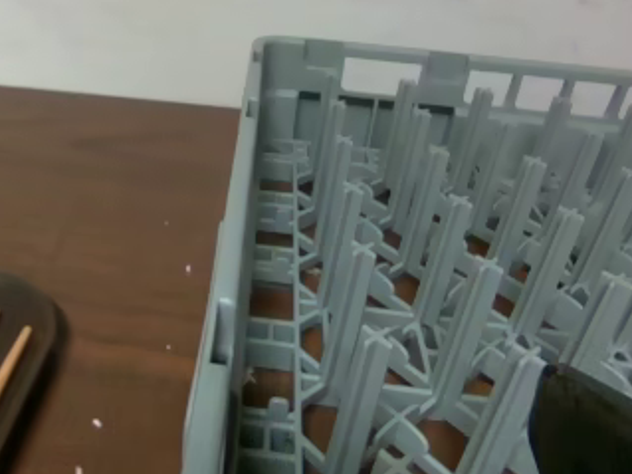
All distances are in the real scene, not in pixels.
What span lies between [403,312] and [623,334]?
112 millimetres

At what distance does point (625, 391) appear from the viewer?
1.154 ft

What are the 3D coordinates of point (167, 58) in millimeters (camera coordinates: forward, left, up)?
(571, 137, 164)

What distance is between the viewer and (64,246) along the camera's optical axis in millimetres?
388

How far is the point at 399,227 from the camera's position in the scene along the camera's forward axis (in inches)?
17.91

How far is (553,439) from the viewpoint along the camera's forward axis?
0.099 metres

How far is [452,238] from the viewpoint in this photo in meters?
0.345

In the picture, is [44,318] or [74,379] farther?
[44,318]

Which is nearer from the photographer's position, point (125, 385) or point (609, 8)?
point (125, 385)

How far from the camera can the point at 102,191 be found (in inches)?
17.61

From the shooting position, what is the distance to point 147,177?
473mm

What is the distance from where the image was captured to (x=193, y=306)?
0.364m

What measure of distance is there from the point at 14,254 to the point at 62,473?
159 mm

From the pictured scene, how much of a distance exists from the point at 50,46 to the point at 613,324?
19.40 inches

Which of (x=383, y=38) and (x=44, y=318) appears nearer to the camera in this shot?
(x=44, y=318)

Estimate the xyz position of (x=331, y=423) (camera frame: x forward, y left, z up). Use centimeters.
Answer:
(30.7, -0.6, -8.5)

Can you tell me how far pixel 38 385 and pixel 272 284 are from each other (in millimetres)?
140

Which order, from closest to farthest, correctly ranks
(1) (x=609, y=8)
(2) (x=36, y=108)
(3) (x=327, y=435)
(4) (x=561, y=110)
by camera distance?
1. (3) (x=327, y=435)
2. (4) (x=561, y=110)
3. (2) (x=36, y=108)
4. (1) (x=609, y=8)

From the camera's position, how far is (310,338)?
0.346m

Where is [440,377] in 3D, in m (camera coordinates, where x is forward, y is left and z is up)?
(0.319, -0.056, -0.065)

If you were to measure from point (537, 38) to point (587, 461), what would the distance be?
1.842ft

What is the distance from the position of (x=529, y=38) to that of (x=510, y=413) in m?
0.424

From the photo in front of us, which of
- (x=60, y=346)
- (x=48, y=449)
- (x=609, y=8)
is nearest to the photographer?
(x=48, y=449)
